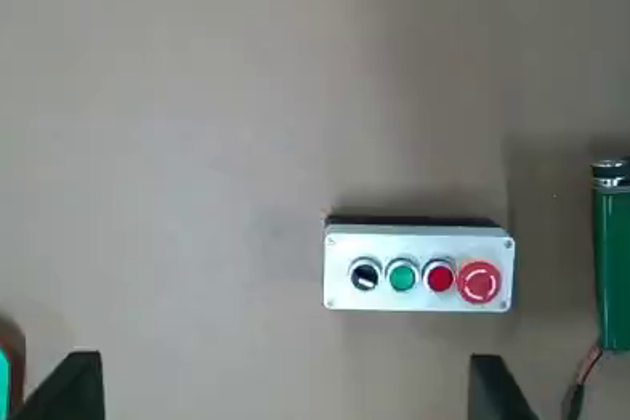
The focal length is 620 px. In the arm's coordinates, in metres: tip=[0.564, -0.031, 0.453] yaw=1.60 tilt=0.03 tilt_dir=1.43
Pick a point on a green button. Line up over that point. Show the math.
Green button: at (401, 278)
Where the gripper would land: (309, 153)
Gap right in the picture ≈ 0.081 m
Gap up in the picture ≈ -0.102 m
Picture right, in the arm's axes = (cos(yaw), sin(yaw)) = (cos(1.60), sin(1.60)) = (-0.029, 1.000)
Picture up, in the arm's axes = (-sin(yaw), cos(yaw)) = (-1.000, -0.029)
Move = gap right × picture right + gap up × picture up = 0.081 × (-0.029, 1.000) + (-0.102) × (-1.000, -0.029) = (0.100, 0.084) m
Goal = tip + move = (0.564, -0.031) + (0.100, 0.084) = (0.664, 0.053) m
Length of the move = √(0.100² + 0.084²) = 0.131 m
Already lined up (within 0.02 m)? 0.131 ≥ 0.02, so no
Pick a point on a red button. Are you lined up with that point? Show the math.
Red button: at (478, 281)
Where the gripper would land: (309, 153)
Gap right in the picture ≈ 0.147 m
Gap up in the picture ≈ -0.102 m
Picture right, in the arm's axes = (cos(yaw), sin(yaw)) = (cos(1.60), sin(1.60)) = (-0.029, 1.000)
Picture up, in the arm's axes = (-sin(yaw), cos(yaw)) = (-1.000, -0.029)
Move = gap right × picture right + gap up × picture up = 0.147 × (-0.029, 1.000) + (-0.102) × (-1.000, -0.029) = (0.098, 0.150) m
Goal = tip + move = (0.564, -0.031) + (0.098, 0.150) = (0.662, 0.119) m
Length of the move = √(0.098² + 0.150²) = 0.179 m
Lined up (within 0.02 m)? 0.179 ≥ 0.02, so no
